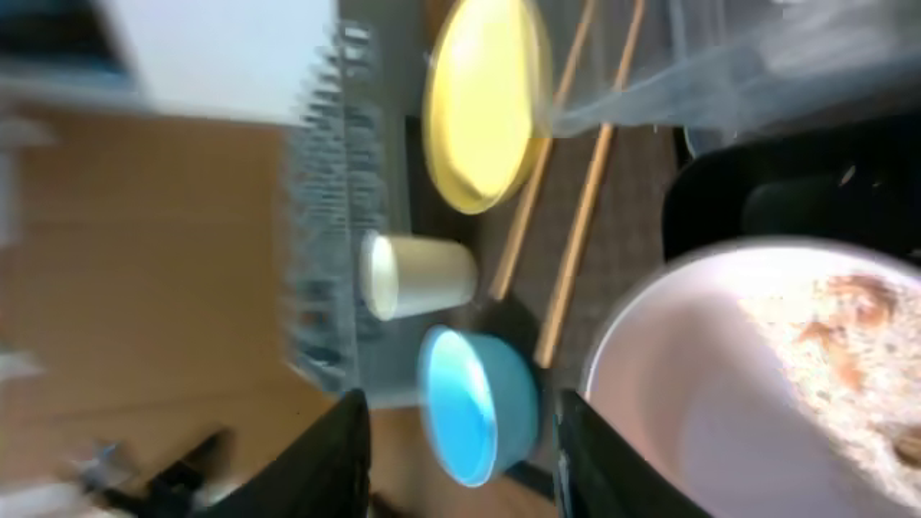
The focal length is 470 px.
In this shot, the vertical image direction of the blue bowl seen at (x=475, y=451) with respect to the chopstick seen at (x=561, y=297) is down.
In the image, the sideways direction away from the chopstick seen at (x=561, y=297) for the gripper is left.
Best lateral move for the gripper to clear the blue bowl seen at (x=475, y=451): left.
